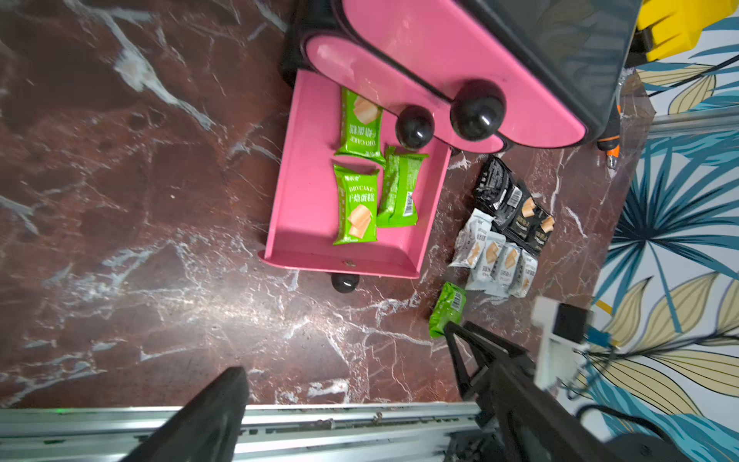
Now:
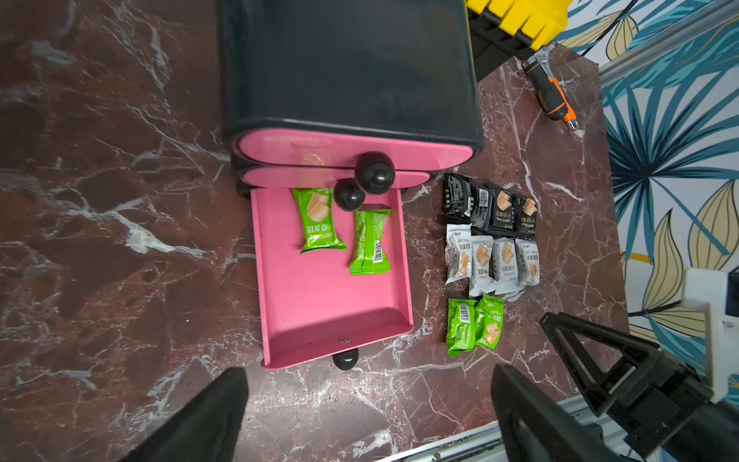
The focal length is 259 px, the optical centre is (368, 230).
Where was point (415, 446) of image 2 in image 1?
[365, 401]
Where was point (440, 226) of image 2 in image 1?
[464, 208]
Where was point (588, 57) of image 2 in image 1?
[652, 100]
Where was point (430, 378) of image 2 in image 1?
[400, 347]
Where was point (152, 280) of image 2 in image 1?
[140, 130]
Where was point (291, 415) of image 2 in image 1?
[259, 338]
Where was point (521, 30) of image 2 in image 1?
[650, 29]
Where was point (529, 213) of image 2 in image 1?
[545, 229]
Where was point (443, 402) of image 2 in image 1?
[403, 372]
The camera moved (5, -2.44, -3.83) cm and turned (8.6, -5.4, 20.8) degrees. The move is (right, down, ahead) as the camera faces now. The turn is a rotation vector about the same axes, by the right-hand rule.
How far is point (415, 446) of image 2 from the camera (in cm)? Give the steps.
Match in image 1: (365, 401)
Lens distortion: small, but non-square pixels can throw off triangulation
Estimated depth ≈ 34.6 cm
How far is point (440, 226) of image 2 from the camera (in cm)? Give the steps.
Match in image 1: (464, 208)
Lens distortion: small
With the camera's turn undone = (464, 208) rotated by (-8.6, 5.4, -20.8) degrees = (483, 208)
Parallax in x = 483 - 440 = 43 px
Pixels from centre = 483 - 368 = 115 px
Depth = (focal length * move right - pixels from centre * move ahead) / parallax = (259 * 5 - 115 * (-3.83)) / 43 = (1295 - (-440.45)) / 43 = 1735.45 / 43 = 40.4 cm
